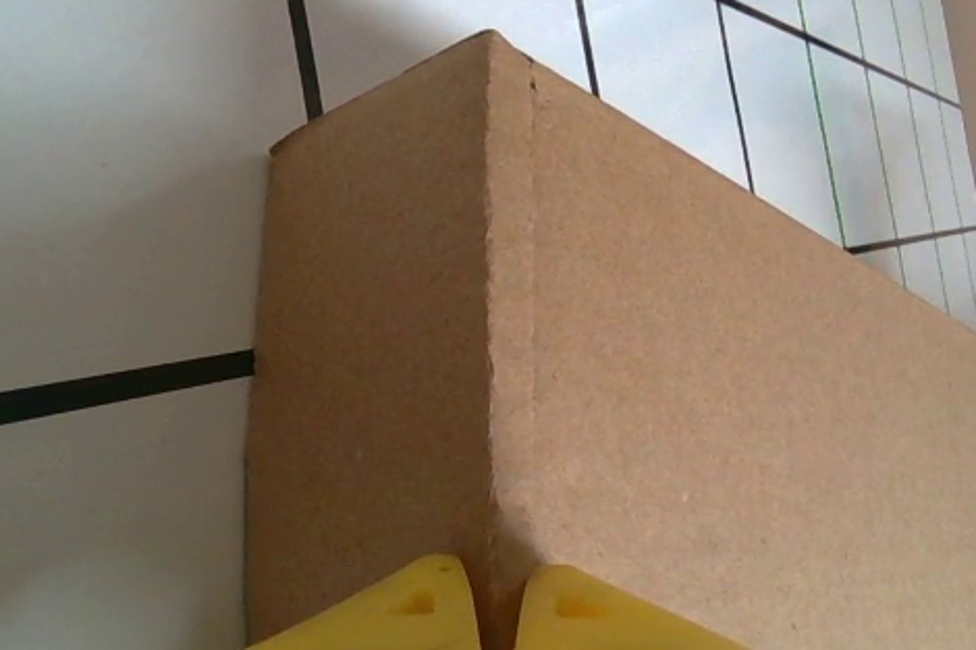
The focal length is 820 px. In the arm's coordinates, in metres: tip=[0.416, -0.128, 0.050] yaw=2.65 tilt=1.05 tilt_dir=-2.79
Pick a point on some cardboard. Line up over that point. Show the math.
Cardboard: at (545, 345)
Spot straight below the gripper: (301, 592)
Offset right in the picture ≈ 0.007 m
Offset up in the picture ≈ 0.031 m
Picture right, in the arm's axes = (cos(yaw), sin(yaw)) = (cos(2.65), sin(2.65)) = (-0.882, 0.472)
Picture up, in the arm's axes = (-sin(yaw), cos(yaw)) = (-0.472, -0.882)
Move = offset right × picture right + offset up × picture up = 0.007 × (-0.882, 0.472) + 0.031 × (-0.472, -0.882) = (-0.021, -0.024) m
Goal = tip + move = (0.416, -0.128) + (-0.021, -0.024) = (0.395, -0.152) m
Length of the move = √((-0.021)² + (-0.024)²) = 0.032 m
Lined up before the move (within 0.02 m)? 0.032 ≥ 0.02, so no
